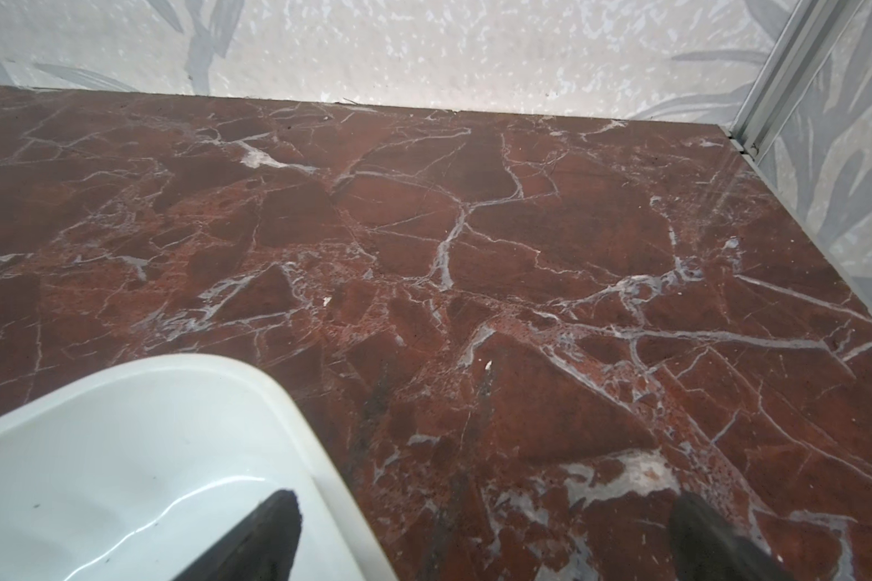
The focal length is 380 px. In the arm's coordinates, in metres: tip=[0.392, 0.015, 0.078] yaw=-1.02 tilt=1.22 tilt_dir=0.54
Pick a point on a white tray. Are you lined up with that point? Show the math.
White tray: at (110, 479)
Spot straight below the gripper: (466, 564)
Offset right in the image: about -0.131 m
Offset up in the image: about 0.020 m
Image right, in the arm's axes = (cos(yaw), sin(yaw)) = (cos(-1.02), sin(-1.02)) = (0.523, -0.852)
Image up, in the arm's axes = (-sin(yaw), cos(yaw)) = (0.852, 0.523)
Move = offset right * image right + offset up * image up = -0.131 * (0.523, -0.852) + 0.020 * (0.852, 0.523) = (-0.051, 0.122) m
Goal = tip + move = (0.392, 0.015) + (-0.051, 0.122) = (0.341, 0.137) m
Length of the move = sqrt((-0.051)^2 + 0.122^2) = 0.132 m
Lined up (within 0.02 m)? 0.132 >= 0.02, so no
